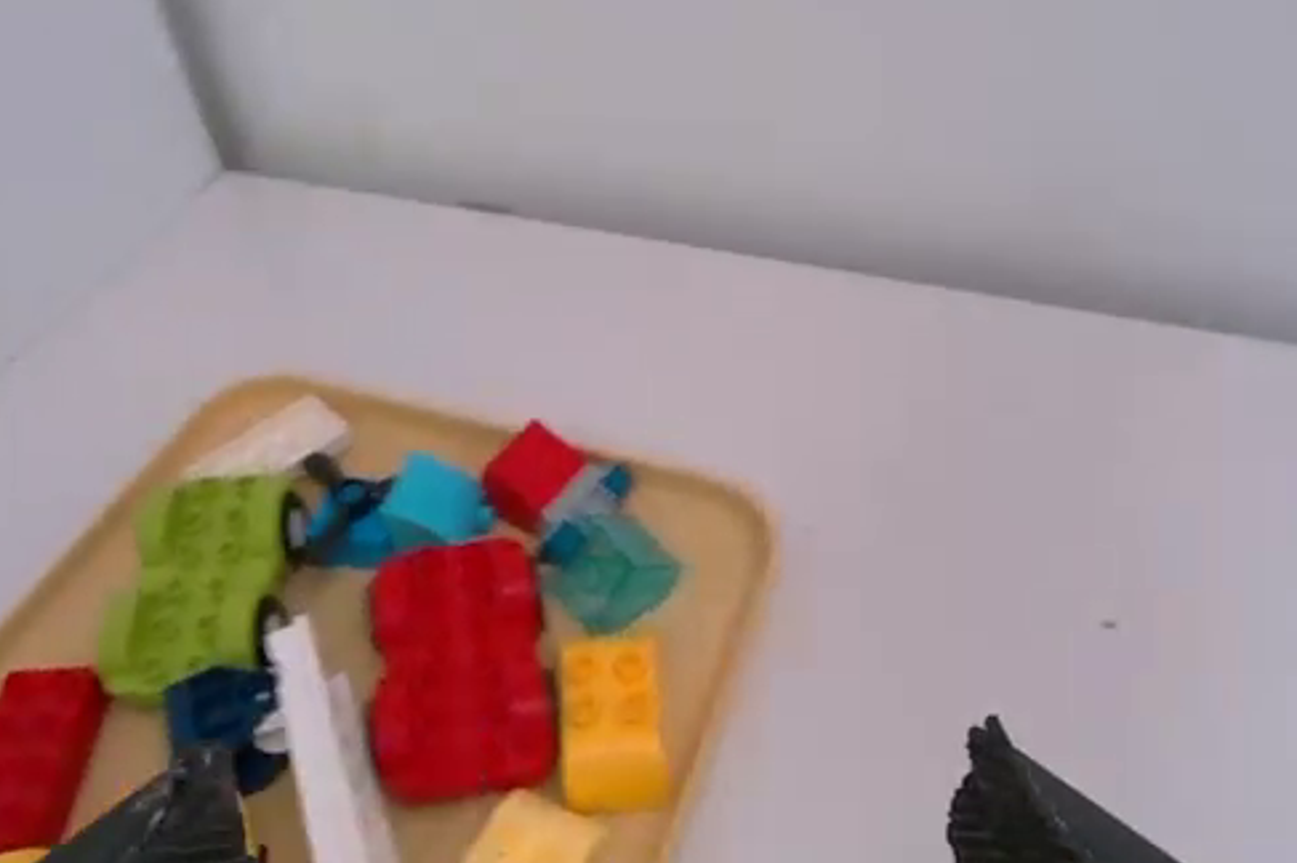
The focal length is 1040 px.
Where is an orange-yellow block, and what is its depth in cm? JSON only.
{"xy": [616, 717], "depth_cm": 33.9}
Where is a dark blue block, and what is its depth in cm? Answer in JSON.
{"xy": [217, 717], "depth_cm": 33.4}
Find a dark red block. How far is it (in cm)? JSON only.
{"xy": [25, 763], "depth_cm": 34.0}
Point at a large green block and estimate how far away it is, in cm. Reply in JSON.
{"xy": [206, 581], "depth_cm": 38.5}
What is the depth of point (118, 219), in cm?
59.2
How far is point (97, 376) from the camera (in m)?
0.52
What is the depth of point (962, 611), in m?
0.38
